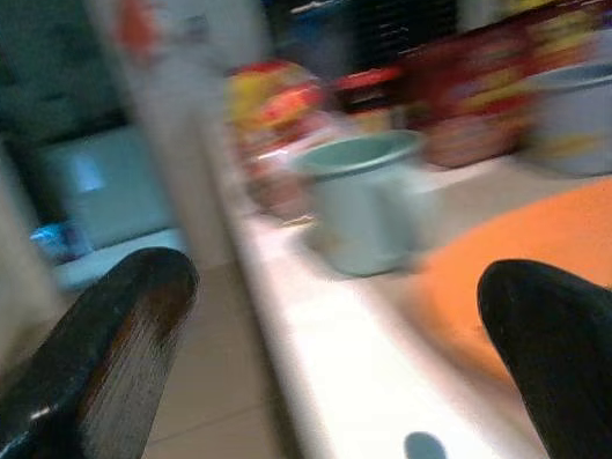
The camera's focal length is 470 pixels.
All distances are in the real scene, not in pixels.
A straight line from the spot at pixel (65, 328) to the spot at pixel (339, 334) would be 21.5 centimeters long.
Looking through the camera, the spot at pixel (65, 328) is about 6.7 centimeters away.
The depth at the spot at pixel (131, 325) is 7.1 centimeters.
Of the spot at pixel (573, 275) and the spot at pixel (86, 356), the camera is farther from the spot at pixel (573, 275).
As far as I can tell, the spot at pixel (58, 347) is 6.3 centimeters from the camera.
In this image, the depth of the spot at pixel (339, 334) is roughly 26.9 centimeters.
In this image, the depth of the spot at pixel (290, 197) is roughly 42.3 centimeters.
